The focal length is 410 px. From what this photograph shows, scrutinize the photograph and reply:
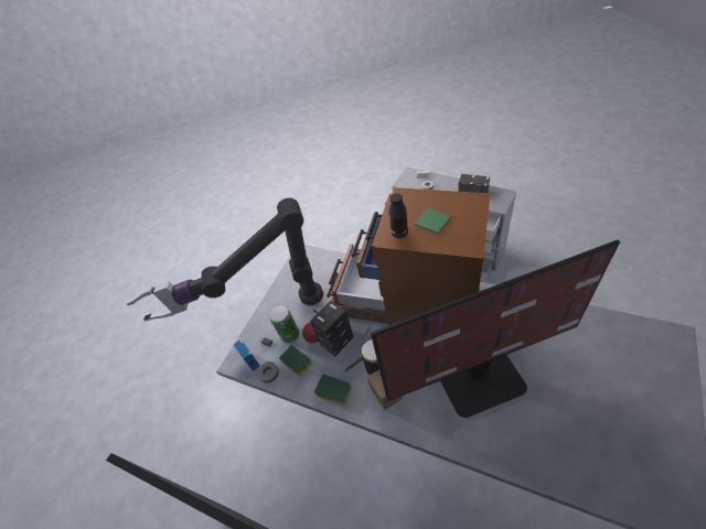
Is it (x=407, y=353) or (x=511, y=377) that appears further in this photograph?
(x=511, y=377)

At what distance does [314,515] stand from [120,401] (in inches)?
45.18

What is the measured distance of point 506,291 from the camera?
0.87 m

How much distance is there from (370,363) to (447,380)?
240 mm

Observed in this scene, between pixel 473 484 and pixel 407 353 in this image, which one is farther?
pixel 473 484

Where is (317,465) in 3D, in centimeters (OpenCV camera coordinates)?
(-15.0, 84.0, 169.4)

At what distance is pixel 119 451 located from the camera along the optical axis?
73.54 inches

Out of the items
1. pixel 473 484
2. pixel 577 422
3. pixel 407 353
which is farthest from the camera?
pixel 473 484

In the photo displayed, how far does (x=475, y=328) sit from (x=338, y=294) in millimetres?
499

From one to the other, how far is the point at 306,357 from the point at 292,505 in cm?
72.7

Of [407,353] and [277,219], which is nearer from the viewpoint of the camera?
[407,353]

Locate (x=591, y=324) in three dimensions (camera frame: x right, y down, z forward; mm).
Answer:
(744, 187, 1265)

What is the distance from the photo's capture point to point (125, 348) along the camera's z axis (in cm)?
223.8

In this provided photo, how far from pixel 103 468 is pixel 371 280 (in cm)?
153.3

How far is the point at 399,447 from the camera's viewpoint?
168.8 centimetres

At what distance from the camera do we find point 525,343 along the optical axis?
110.5 cm

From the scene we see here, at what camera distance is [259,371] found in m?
1.32

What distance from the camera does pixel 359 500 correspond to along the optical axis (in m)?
1.59

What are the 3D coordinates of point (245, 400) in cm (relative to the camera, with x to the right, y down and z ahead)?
(-51.2, 64.8, 193.1)

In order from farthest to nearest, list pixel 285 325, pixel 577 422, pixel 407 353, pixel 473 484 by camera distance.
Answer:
pixel 473 484 → pixel 285 325 → pixel 577 422 → pixel 407 353

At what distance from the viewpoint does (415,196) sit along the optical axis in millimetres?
1152

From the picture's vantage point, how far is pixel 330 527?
154.5cm

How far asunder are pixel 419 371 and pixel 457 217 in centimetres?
41.3
